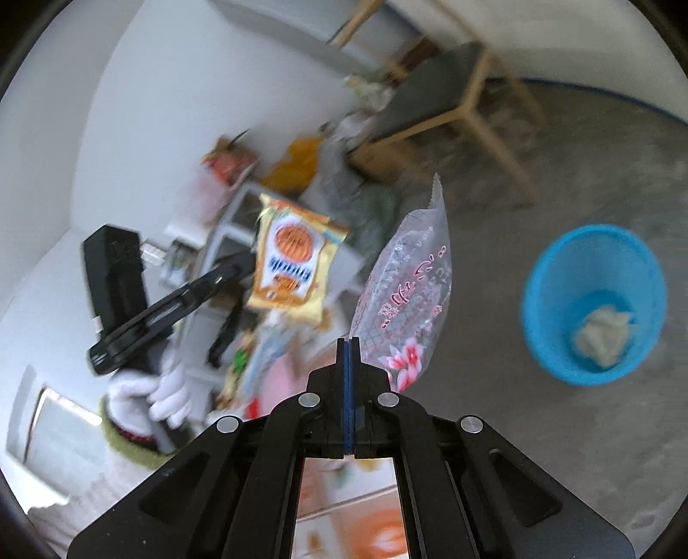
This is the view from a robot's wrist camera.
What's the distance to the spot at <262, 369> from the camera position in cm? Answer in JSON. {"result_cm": 43.9}
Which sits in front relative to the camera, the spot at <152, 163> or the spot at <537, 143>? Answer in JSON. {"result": "spot at <537, 143>"}
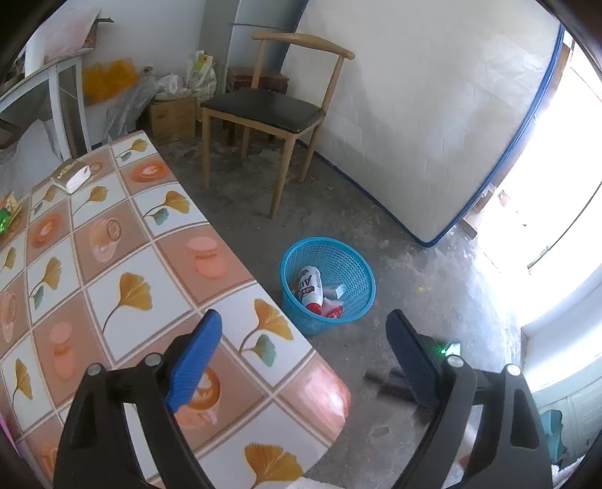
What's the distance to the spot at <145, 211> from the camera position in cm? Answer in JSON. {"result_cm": 23.4}
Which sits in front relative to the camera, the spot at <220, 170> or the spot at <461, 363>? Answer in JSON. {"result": "spot at <461, 363>"}
